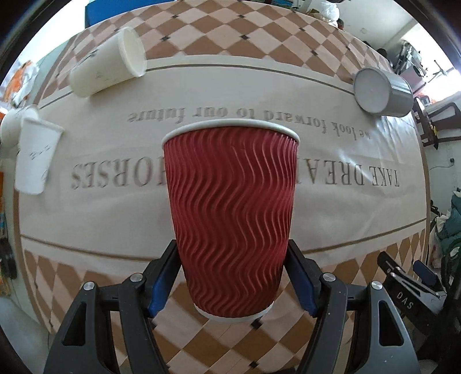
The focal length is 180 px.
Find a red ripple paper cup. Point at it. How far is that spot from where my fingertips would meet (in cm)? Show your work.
Where the fingertips would meet: pixel (231, 241), depth ~ 13.1 cm
Red ripple paper cup: pixel (232, 213), depth ~ 7.1 cm
Ahead = object depth - fingertip depth = 7.1 - 13.1 = -6.0 cm
Right of the fingertips ~ 0.0 cm
Down from the fingertips ~ -2.7 cm
Total distance = sqrt(ahead**2 + right**2 + down**2) = sqrt((-6.0)**2 + 0.0**2 + (-2.7)**2) = 6.6 cm
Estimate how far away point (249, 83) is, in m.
0.180
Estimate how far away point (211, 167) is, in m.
0.068
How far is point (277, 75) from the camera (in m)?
0.186
